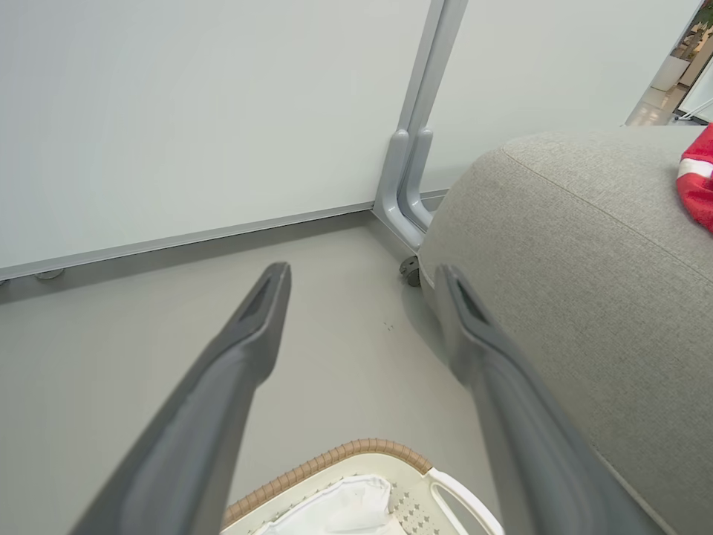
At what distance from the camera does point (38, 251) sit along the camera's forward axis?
0.464m

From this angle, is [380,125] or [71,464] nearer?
[71,464]

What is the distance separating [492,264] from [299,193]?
358 millimetres

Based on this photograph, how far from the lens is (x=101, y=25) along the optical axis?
13.89 inches

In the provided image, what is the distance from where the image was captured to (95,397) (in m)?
0.438

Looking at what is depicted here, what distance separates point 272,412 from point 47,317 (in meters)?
0.348

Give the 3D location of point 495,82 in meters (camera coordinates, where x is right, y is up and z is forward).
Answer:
(0.291, 0.388, 0.742)

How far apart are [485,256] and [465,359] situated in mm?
410

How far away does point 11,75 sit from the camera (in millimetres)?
337

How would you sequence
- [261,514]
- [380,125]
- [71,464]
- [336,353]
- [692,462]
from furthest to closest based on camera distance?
[380,125], [336,353], [71,464], [692,462], [261,514]

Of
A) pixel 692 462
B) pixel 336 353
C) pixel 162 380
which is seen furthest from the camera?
pixel 336 353

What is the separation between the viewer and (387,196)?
75.7cm

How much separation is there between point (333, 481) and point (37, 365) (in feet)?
1.342

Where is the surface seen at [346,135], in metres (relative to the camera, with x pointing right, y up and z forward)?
(-0.016, 0.230, 0.624)

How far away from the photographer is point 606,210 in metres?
0.376

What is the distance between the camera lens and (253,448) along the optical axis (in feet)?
1.434

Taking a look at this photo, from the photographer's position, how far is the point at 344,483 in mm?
339

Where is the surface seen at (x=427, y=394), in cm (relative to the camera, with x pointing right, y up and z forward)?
(10.7, -18.9, 54.6)

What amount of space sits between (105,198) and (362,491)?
47.2 cm

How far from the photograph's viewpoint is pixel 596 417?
39.2 centimetres

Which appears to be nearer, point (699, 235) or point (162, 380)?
point (699, 235)

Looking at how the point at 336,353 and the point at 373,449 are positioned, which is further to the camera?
the point at 336,353

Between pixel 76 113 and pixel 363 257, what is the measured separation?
50.7 cm
